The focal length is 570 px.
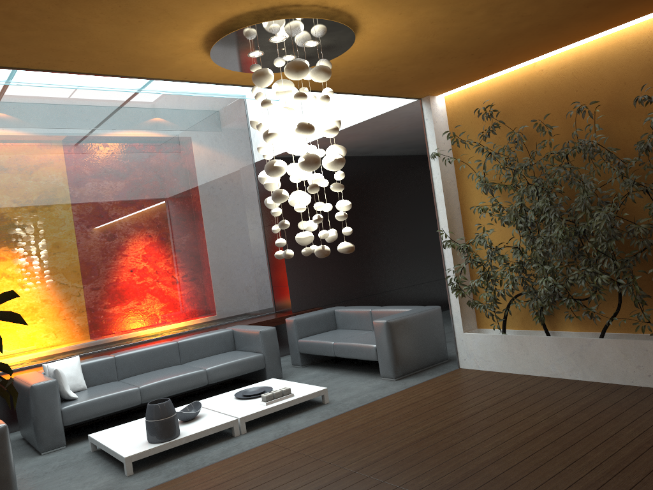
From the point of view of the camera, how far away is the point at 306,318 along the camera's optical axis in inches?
297

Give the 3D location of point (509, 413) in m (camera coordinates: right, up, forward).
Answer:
(1.46, -1.35, 4.52)

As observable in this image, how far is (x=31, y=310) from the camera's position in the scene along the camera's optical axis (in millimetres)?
6856

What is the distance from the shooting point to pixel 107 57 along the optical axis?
378cm

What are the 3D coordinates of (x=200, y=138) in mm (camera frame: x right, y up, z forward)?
(-1882, 1596, 8452)

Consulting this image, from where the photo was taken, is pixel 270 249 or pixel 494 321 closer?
pixel 494 321

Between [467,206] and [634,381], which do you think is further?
[467,206]

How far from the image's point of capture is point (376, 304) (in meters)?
9.71

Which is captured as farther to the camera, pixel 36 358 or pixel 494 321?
pixel 36 358

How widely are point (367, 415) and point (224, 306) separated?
3.97 meters

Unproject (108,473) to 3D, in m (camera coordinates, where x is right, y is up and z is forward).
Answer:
(-1.73, -1.81, 4.49)

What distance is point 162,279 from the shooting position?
789 centimetres

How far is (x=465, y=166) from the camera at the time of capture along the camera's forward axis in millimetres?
6156

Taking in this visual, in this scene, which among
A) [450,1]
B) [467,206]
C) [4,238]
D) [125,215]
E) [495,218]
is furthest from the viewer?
[125,215]

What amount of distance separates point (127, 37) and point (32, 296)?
451 cm

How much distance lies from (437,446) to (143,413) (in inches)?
142

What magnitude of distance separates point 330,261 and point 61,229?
399 cm

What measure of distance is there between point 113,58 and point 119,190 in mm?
4092

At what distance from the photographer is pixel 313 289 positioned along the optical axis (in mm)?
8892

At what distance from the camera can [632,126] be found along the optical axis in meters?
4.79

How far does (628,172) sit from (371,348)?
3.12 metres

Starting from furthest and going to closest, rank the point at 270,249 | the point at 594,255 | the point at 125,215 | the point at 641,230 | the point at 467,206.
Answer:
the point at 270,249, the point at 125,215, the point at 467,206, the point at 594,255, the point at 641,230

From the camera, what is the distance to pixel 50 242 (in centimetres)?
705
